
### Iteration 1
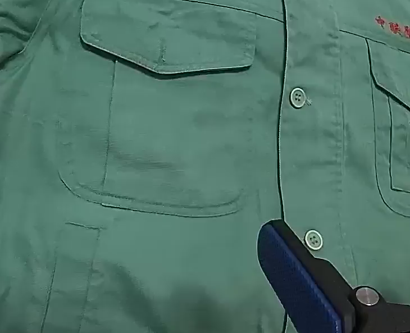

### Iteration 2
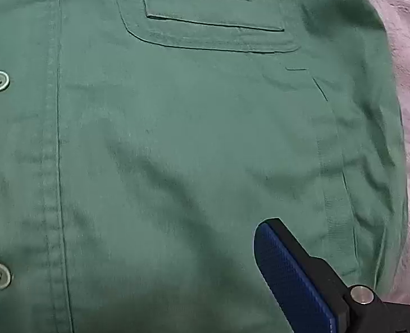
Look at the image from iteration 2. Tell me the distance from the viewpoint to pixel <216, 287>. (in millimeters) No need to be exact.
186 mm

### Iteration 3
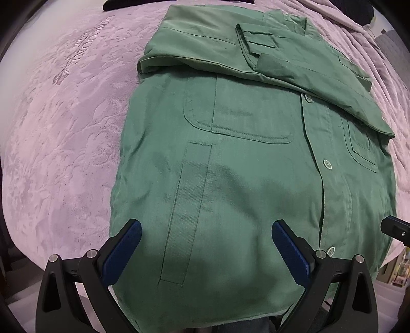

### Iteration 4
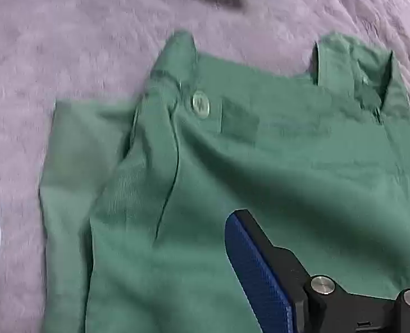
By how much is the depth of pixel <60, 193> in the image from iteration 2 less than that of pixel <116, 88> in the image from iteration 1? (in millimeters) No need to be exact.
69 mm
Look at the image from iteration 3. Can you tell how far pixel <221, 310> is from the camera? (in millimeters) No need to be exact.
114 mm

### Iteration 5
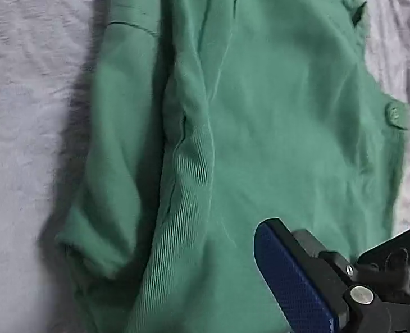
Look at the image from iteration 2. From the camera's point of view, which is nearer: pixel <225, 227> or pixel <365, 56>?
pixel <225, 227>
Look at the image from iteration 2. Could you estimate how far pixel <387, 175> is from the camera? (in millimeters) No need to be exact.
228 mm
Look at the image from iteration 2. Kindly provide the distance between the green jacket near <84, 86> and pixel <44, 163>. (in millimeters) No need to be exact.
46 mm
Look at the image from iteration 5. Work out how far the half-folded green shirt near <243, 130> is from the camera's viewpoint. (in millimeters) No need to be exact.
203 mm
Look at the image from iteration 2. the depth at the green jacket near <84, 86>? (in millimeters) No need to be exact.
169 mm
